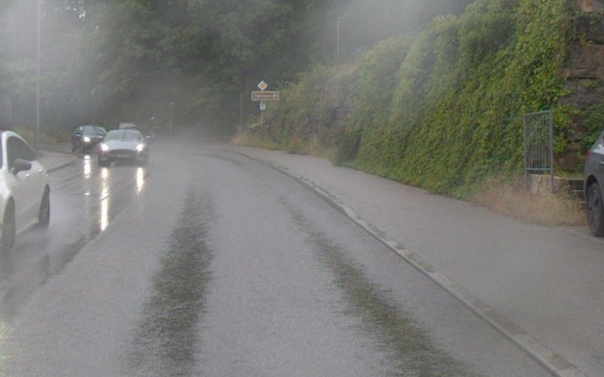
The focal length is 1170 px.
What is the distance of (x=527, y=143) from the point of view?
62.8 feet

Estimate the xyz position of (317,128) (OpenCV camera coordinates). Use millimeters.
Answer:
(660, -2449, 49890)

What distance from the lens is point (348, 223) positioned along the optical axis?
18004 mm

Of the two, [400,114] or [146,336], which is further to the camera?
[400,114]

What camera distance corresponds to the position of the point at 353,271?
1231 centimetres

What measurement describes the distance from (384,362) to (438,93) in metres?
19.1

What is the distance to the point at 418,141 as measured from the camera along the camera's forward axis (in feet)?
89.4

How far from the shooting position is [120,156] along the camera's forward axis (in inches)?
1731

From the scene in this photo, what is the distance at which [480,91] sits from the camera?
73.1 ft

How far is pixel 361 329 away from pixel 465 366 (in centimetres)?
145

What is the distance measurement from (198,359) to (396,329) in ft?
5.93

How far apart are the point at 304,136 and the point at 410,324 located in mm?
44280

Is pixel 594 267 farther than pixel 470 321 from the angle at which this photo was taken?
Yes

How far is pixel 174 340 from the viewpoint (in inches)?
328

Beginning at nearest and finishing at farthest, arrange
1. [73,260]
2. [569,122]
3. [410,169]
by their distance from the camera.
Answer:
[73,260] < [569,122] < [410,169]

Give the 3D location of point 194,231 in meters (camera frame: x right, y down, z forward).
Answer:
(-1.54, 0.58, 16.74)

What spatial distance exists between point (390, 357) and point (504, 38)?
14.9m

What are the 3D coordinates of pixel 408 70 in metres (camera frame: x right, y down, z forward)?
(2.55, -2.70, 27.76)

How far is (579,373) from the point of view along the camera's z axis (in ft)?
23.4

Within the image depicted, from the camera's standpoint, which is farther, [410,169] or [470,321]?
[410,169]

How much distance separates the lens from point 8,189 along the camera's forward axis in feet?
45.6

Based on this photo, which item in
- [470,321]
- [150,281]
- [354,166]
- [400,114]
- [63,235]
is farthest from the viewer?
[354,166]

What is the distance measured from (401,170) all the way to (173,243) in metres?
13.7
